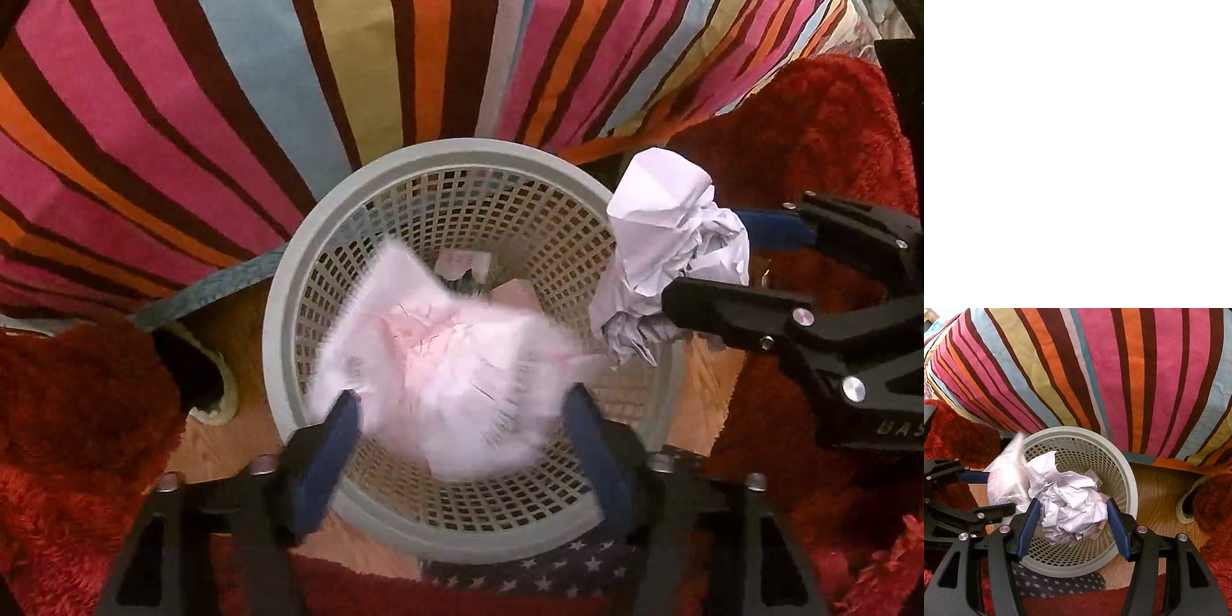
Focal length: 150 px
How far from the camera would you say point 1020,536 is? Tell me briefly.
About 0.07 metres from the camera.
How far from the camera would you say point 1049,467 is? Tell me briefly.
About 0.14 metres from the camera.
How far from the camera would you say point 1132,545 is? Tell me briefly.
About 0.07 metres from the camera.
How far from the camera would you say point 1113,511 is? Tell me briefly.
About 0.10 metres from the camera.
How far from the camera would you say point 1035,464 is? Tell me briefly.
About 0.14 metres from the camera.
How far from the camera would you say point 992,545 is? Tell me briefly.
About 0.05 metres from the camera.
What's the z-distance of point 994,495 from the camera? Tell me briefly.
Roughly 0.14 metres from the viewpoint.
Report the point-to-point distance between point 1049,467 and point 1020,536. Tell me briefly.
approx 0.08 metres
